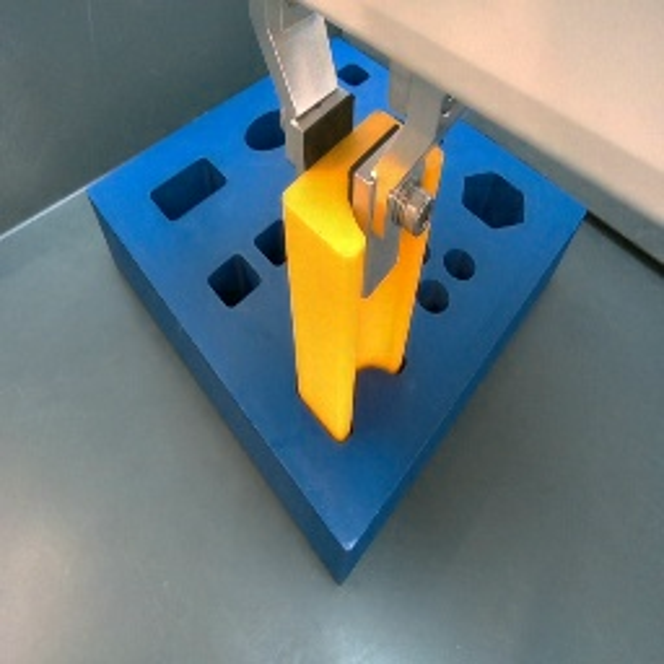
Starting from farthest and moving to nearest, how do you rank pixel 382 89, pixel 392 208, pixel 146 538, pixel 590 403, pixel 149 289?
pixel 382 89, pixel 590 403, pixel 149 289, pixel 146 538, pixel 392 208

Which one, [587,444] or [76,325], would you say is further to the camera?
[76,325]

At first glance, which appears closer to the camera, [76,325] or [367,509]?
[367,509]

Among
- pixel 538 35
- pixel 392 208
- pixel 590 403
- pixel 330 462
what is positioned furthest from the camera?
pixel 590 403

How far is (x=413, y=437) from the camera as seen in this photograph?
0.185 meters

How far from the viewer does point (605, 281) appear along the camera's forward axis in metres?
0.300

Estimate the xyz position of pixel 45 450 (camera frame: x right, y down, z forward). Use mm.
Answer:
(-158, 50, 227)

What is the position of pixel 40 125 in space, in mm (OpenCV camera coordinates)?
(-209, -114, 295)

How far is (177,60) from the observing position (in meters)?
0.345

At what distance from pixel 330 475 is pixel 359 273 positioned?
81 millimetres

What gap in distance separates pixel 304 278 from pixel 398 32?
68 mm

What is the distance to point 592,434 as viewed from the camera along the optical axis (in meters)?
0.243

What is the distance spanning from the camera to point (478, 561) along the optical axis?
20.8cm

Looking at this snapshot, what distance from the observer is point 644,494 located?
228 mm

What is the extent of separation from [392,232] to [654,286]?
0.926 ft

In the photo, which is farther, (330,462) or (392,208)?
(330,462)

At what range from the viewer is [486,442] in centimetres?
23.8

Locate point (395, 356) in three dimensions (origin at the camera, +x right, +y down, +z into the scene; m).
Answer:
(0.034, 0.009, 0.192)

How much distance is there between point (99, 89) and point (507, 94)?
0.339 m

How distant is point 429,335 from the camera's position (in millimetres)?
210

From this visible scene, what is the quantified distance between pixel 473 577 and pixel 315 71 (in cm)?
19.1

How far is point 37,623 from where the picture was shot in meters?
0.189
